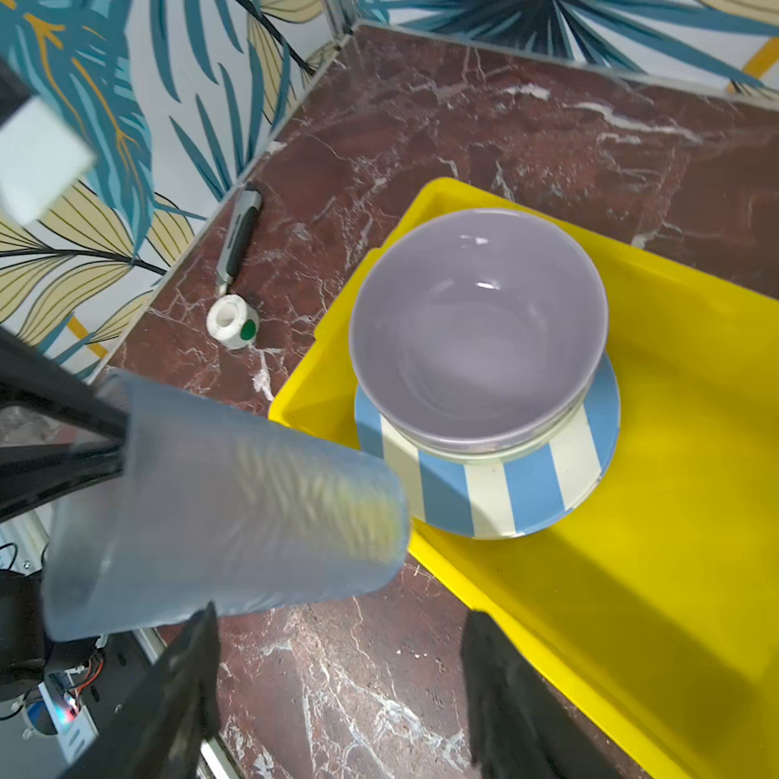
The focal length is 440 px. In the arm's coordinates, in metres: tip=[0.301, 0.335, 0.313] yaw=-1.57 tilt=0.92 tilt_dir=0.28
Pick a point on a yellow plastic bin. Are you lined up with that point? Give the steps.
Yellow plastic bin: pixel (738, 607)
Spot straight below the gripper: (456, 595)
Offset right in the picture ≈ 0.181 m
Offset up in the picture ≈ -0.006 m
Picture right, in the arm's axes = (cos(yaw), sin(yaw)) = (cos(-1.57), sin(-1.57)) = (0.001, -1.000)
Picture up, in the arm's axes = (-sin(yaw), cos(yaw)) = (1.000, 0.001)
Move = offset right × picture right + offset up × picture up = 0.181 × (0.001, -1.000) + (-0.006) × (1.000, 0.001) = (-0.006, -0.181) m
New position = tip + move = (0.301, 0.335) + (-0.006, -0.181) = (0.295, 0.154) m
Length of the move = √((-0.006)² + (-0.181)²) = 0.181 m
Lined up (within 0.02 m)? 0.181 ≥ 0.02, so no
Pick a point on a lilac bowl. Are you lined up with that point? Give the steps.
Lilac bowl: pixel (478, 317)
Spot straight below the gripper: (456, 595)
Offset right in the picture ≈ 0.044 m
Offset up in the picture ≈ 0.179 m
Picture right, in the arm's axes = (cos(yaw), sin(yaw)) = (cos(-1.57), sin(-1.57)) = (0.001, -1.000)
Picture up, in the arm's axes = (-sin(yaw), cos(yaw)) = (1.000, 0.001)
Move = offset right × picture right + offset up × picture up = 0.044 × (0.001, -1.000) + 0.179 × (1.000, 0.001) = (0.179, -0.044) m
New position = tip + move = (0.301, 0.335) + (0.179, -0.044) = (0.480, 0.291) m
Length of the move = √(0.179² + (-0.044)²) = 0.184 m
Lined up (within 0.02 m)? 0.184 ≥ 0.02, so no
